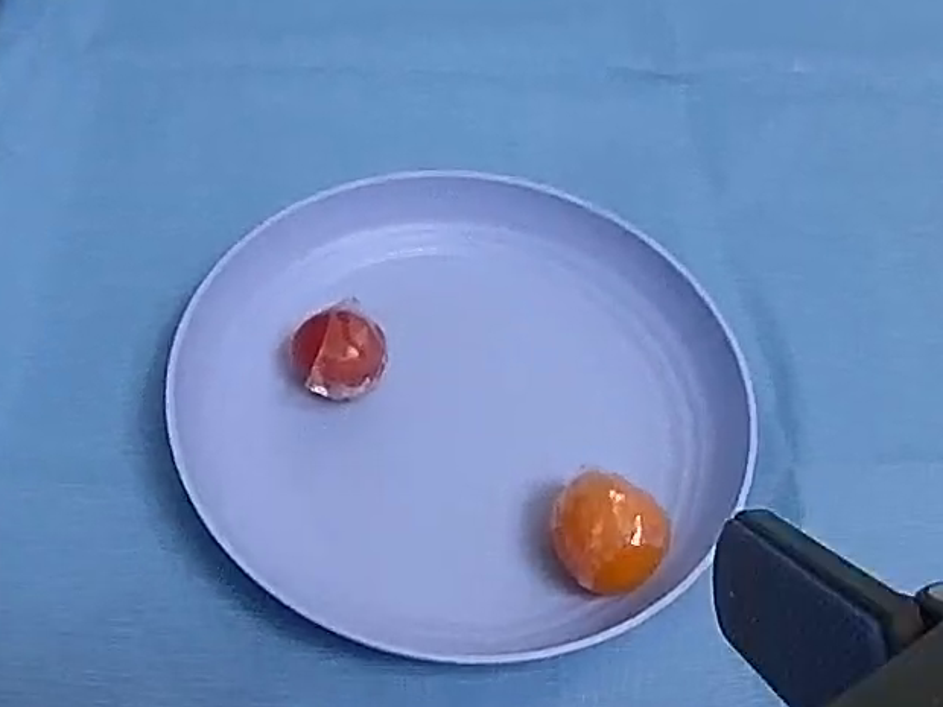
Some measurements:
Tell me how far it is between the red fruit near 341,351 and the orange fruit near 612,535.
11.1 centimeters
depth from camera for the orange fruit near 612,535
33.4 centimeters
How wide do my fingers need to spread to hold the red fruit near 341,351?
3.3 centimeters
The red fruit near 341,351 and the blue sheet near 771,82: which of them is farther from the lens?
The blue sheet
